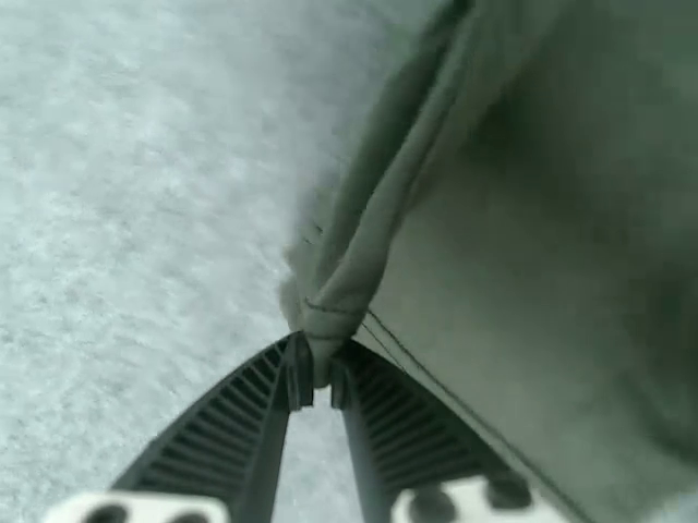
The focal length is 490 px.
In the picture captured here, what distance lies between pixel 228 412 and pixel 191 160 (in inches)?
6.52

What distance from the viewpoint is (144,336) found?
0.847 feet

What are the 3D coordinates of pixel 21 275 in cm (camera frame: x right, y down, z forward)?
(-17.9, 0.7, 27.1)

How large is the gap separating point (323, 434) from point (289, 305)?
0.066 m

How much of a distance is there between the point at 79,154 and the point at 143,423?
0.478 ft

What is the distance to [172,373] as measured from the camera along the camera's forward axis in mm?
258

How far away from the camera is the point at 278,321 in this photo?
0.239 metres

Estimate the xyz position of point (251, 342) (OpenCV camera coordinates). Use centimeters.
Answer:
(-4.8, 4.0, 24.4)

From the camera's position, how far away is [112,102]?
24.0 centimetres

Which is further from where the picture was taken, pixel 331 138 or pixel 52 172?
pixel 52 172

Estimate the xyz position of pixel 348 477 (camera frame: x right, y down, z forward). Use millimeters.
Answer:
(0, 107, 244)

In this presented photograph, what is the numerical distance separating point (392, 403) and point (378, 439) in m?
0.011

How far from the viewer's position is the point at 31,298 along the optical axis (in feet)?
0.892

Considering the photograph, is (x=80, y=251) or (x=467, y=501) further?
(x=80, y=251)

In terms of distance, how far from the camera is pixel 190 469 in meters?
0.083

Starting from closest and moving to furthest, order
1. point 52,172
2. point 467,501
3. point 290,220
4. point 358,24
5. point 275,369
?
point 467,501
point 275,369
point 358,24
point 290,220
point 52,172

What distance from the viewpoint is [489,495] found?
0.074 meters

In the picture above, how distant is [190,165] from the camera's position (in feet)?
0.773

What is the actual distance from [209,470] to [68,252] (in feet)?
0.722

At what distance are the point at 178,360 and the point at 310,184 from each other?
11.6 centimetres

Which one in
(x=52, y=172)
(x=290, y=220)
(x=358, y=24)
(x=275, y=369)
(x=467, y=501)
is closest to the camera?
(x=467, y=501)

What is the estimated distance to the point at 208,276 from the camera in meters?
0.243

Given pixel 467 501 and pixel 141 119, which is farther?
pixel 141 119
